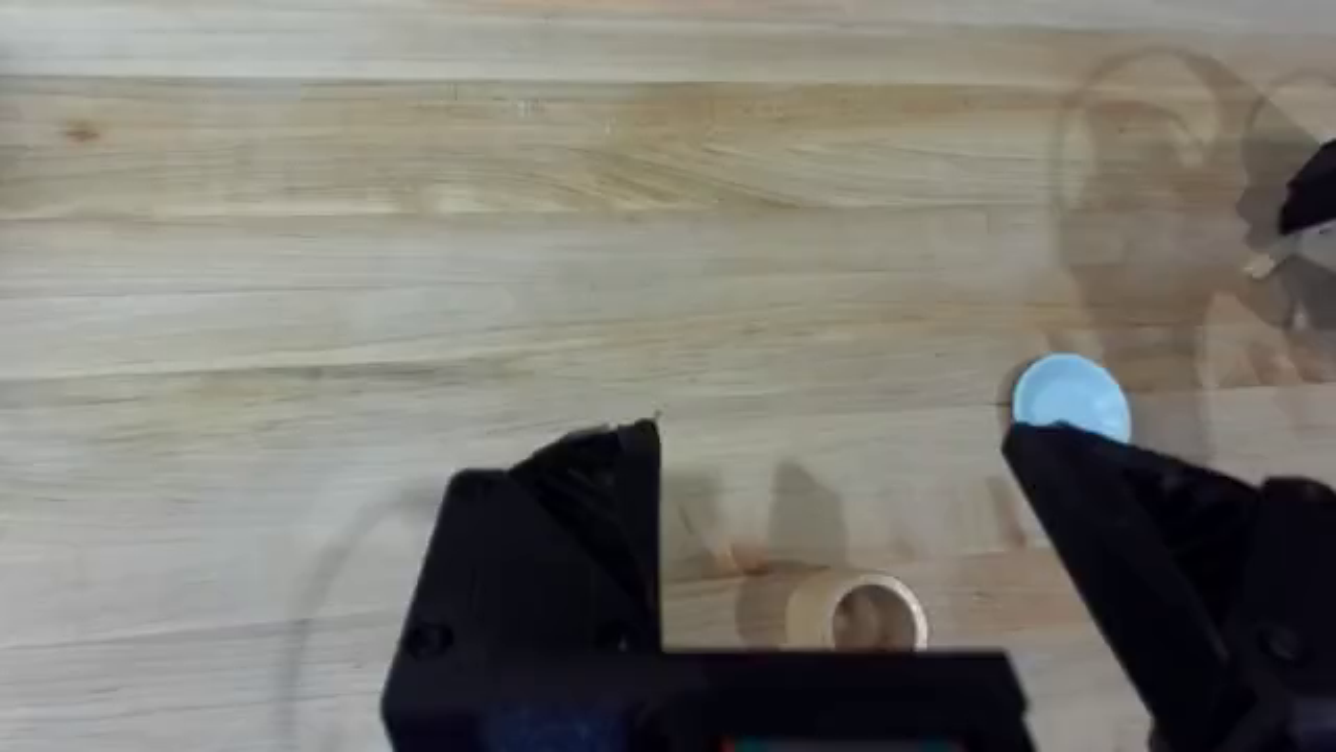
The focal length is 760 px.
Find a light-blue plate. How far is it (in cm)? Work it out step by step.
Pixel: (1069, 393)
Opposite edges: (1017, 382), (1128, 403)
Apparent span = √((1128 - 1017)² + (403 - 382)²) = 113 px
Real span ≈ 7.5 cm
Distance from the camera = focal length · real span / apparent span = 760 · 7.5 / 113 = 50.4 cm
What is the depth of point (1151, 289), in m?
0.520
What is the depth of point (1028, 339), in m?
0.498
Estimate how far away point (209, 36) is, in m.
0.466
